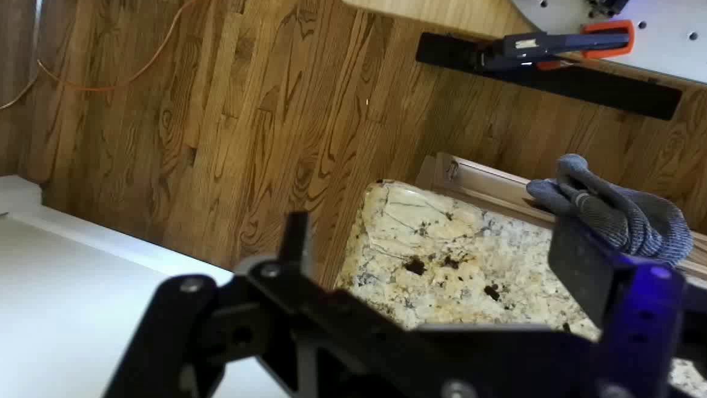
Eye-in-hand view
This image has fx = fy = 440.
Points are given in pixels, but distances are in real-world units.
### Length of the straight line joining the point at (34,363) and the point at (90,179)?
0.82m

### Which of these two is further from the camera: the point at (462,384), the point at (146,222)?
The point at (146,222)

### Okay, the point at (42,152) versus the point at (34,363): which one's closer to the camera?
The point at (34,363)

### Quick check: how far is the point at (462,384) from the point at (146,222)?
1.81m

### From this vantage point, how far off is the point at (90,179)?
1.72m

### What's the depth to the point at (346,65)?
1.41m

### What's the z-distance of the point at (116,34) from the camera?
1.58m

